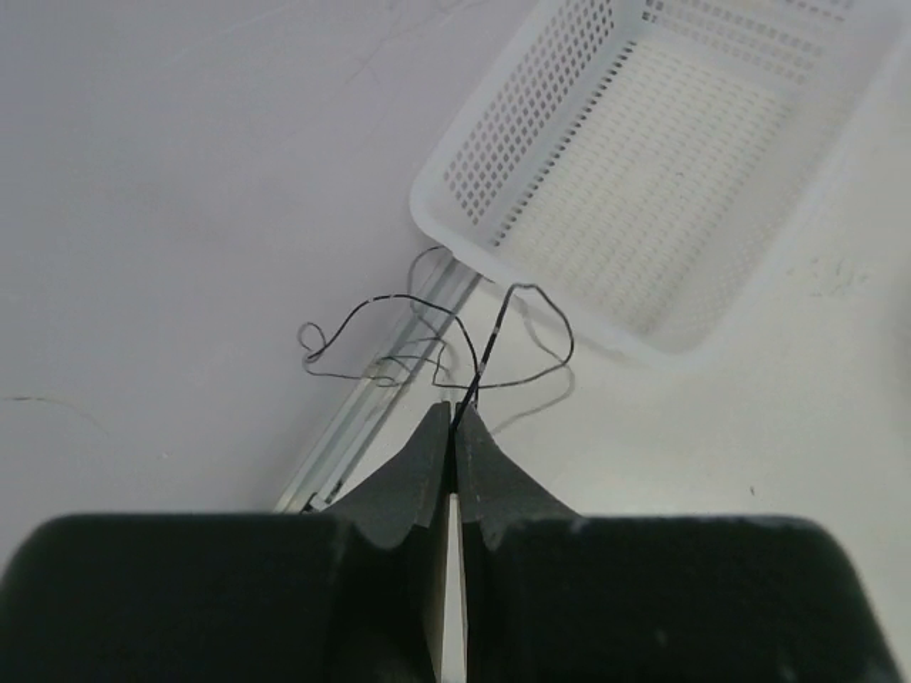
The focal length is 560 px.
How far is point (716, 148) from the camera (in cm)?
51.5
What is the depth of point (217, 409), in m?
0.40
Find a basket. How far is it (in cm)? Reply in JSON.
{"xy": [634, 164], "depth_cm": 52.8}
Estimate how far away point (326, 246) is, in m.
0.41
